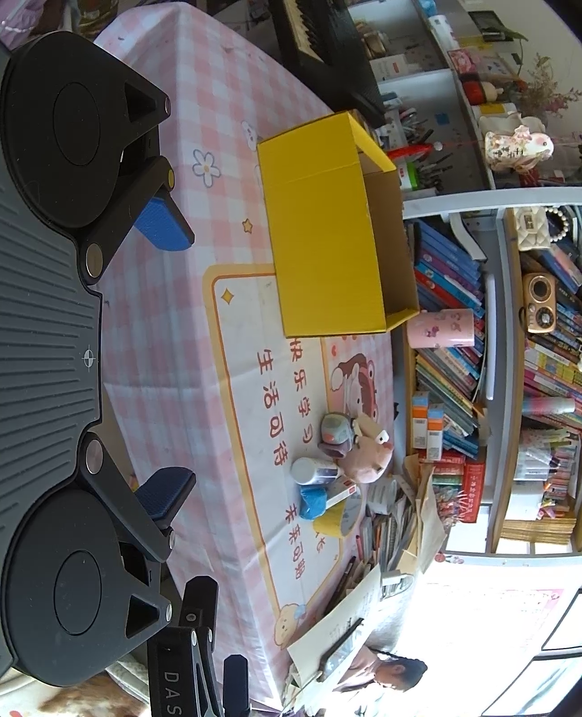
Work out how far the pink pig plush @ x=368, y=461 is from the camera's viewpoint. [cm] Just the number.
45.9
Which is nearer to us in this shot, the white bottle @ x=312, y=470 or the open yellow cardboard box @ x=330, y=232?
open yellow cardboard box
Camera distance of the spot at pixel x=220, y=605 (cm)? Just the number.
34.7
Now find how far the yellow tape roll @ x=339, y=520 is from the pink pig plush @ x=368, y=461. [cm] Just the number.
9.5
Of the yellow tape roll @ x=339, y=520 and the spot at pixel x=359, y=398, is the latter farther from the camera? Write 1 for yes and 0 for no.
1
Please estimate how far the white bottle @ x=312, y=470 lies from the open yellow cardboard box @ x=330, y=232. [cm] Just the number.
26.1
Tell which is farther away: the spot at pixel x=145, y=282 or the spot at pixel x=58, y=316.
spot at pixel x=145, y=282
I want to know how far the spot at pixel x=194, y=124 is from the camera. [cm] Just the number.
25.7
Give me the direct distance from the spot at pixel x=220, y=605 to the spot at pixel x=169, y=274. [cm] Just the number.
40.0
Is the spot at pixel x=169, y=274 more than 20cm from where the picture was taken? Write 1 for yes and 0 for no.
1
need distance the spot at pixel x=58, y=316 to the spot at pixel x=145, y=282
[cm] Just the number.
26.2
